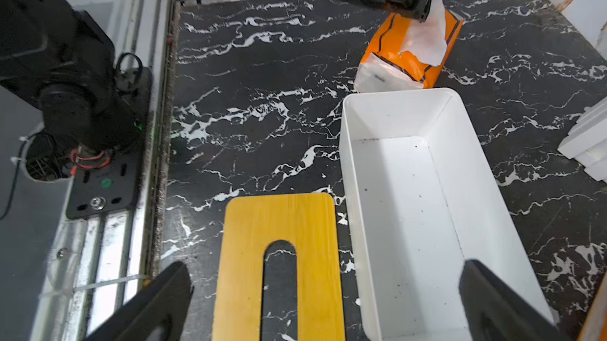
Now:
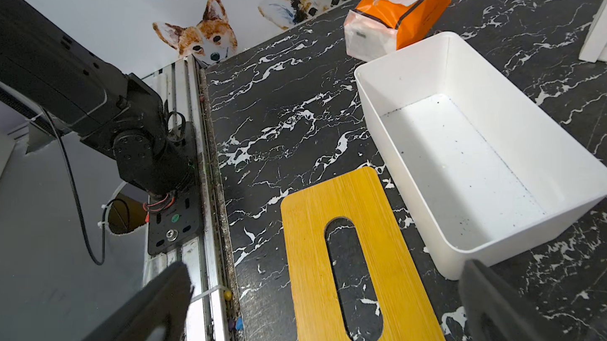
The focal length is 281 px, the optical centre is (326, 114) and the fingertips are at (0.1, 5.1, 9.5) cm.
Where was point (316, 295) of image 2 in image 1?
[238, 318]
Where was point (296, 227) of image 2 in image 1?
[237, 237]
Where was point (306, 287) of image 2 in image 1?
[230, 306]
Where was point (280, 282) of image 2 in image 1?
[205, 291]
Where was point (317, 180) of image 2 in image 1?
[272, 190]
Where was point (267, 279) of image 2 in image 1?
[193, 284]
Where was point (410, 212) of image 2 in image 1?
[354, 257]
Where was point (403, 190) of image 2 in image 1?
[355, 230]
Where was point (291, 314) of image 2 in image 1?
[208, 330]
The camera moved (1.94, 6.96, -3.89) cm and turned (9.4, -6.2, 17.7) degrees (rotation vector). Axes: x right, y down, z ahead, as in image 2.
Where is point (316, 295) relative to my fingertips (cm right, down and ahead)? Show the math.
Match in image 1: (238, 318)
Lens distortion: small
Corrected for the turn = (238, 318) rotated by (-9.4, 6.2, -17.7) degrees = (341, 410)
Shift in y = 410 − 295 = 115 px
Pixels from centre = 410 − 114 = 296 px
Depth = (focal length × move down − pixels from centre × move ahead) / shift = (281 × 6.96 − 296 × (-3.89)) / 115 = (1955.76 − (-1151.44)) / 115 = 3107.2 / 115 = 27.0 cm
Right of the camera ≈ -1.0 cm
Down from the camera ≈ 16.2 cm
Offset = (right, down, depth) − fingertips = (-1.0, 16.2, 27.0) − (0.1, 5.1, 9.5) = (-1.1, 11.1, 17.5) cm
If I closed now, would that point be between the fingertips? no
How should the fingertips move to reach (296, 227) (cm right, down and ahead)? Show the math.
Match in image 1: (237, 237)
Lens distortion: small
Corrected for the turn = (237, 237) rotated by (-9.4, 6.2, -17.7) degrees = (314, 312)
Shift in y = 312 − 227 = 85 px
Pixels from centre = 312 − 114 = 198 px
Depth = (focal length × move down − pixels from centre × move ahead) / shift = (281 × 6.96 − 198 × (-3.89)) / 85 = (1955.76 − (-770.22)) / 85 = 2725.98 / 85 = 32.1 cm
Right of the camera ≈ -3.4 cm
Down from the camera ≈ 12.1 cm
Offset = (right, down, depth) − fingertips = (-3.4, 12.1, 32.1) − (0.1, 5.1, 9.5) = (-3.5, 7.0, 22.6) cm
If I closed now, would that point be between the fingertips? no
